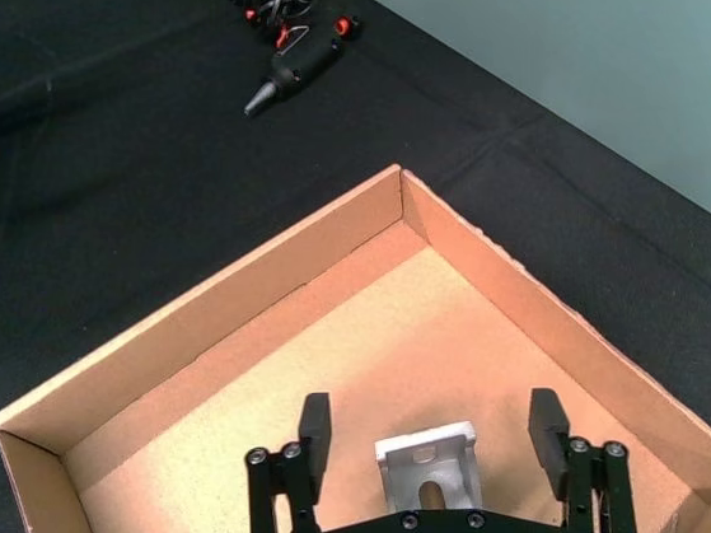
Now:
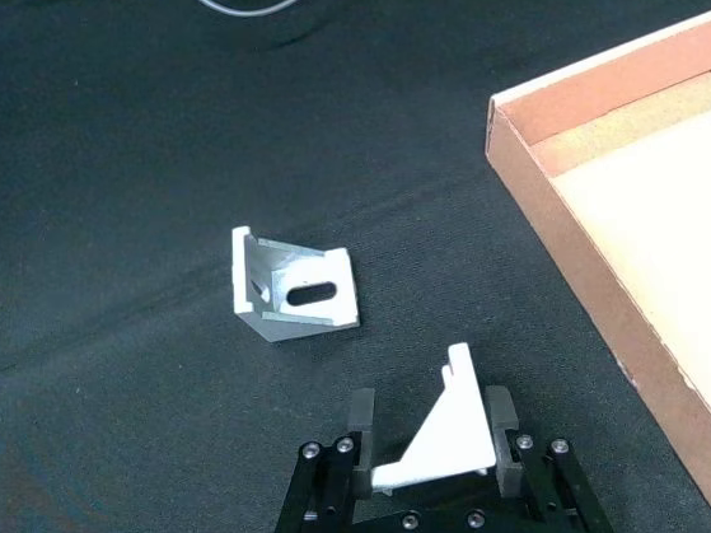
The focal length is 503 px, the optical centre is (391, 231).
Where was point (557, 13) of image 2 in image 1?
[166, 238]
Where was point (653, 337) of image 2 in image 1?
out of view
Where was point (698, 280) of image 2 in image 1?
out of view
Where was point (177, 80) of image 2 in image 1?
out of view
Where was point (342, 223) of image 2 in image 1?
out of view
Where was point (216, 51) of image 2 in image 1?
out of view
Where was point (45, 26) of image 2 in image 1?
out of view
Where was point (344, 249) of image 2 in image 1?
out of view
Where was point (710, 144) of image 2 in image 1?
[294, 376]
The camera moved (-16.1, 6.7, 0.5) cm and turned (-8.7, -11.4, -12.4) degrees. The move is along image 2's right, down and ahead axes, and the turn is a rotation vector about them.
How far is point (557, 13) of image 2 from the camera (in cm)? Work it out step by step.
In image 1: (166, 238)
Lens distortion: small
Without the rotation = (166, 238) rotated by (8.7, 11.4, 12.4) degrees = (286, 128)
Shift in x = 286 - 557 = -271 px
Pixels from centre = 286 - 391 = -105 px
Depth = (focal length · move right - pixels from centre · move ahead) / shift = (503 · (-16.1) - (-105) · 0.5) / (-271) = (-8098.3 - (-52.5)) / (-271) = -8045.8 / (-271) = 29.7 cm
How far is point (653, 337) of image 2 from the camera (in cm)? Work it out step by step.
In image 1: out of view, so can't triangulate
Depth by eye ≈ 16.5 cm
